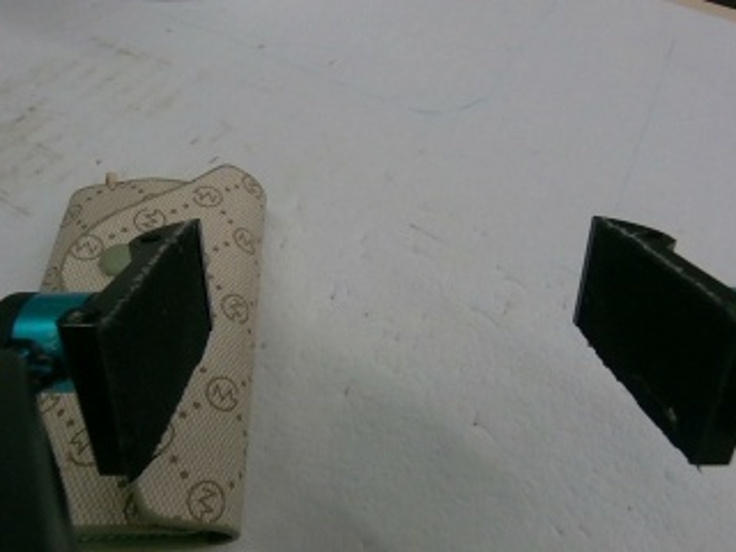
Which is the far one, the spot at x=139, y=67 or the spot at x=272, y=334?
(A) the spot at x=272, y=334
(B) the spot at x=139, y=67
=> B
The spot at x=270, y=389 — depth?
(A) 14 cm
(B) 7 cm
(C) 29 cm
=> A
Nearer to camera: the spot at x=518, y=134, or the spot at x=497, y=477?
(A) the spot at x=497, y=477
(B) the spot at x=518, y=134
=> A
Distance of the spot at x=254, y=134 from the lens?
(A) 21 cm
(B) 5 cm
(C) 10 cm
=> A
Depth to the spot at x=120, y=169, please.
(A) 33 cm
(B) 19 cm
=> B
